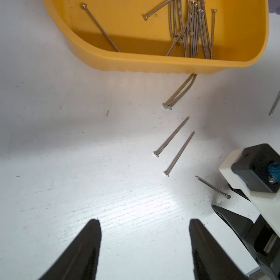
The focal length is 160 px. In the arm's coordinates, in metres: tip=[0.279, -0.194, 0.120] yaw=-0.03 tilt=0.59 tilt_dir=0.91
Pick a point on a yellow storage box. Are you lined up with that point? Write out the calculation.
Yellow storage box: at (167, 61)
Where the gripper would land: (114, 180)
Error right in the image ~ 0.037 m
Error up in the image ~ 0.116 m
Image right, in the arm's axes = (cos(yaw), sin(yaw)) = (cos(-0.03), sin(-0.03)) = (1.000, -0.030)
Image up, in the arm's axes = (-sin(yaw), cos(yaw)) = (0.030, 1.000)
Move = error right * image right + error up * image up = 0.037 * (1.000, -0.030) + 0.116 * (0.030, 1.000) = (0.040, 0.115) m
Goal = tip + move = (0.279, -0.194) + (0.040, 0.115) = (0.319, -0.079) m
Distance to move = sqrt(0.040**2 + 0.115**2) = 0.122 m
Lined up (within 0.02 m)? 0.122 >= 0.02, so no
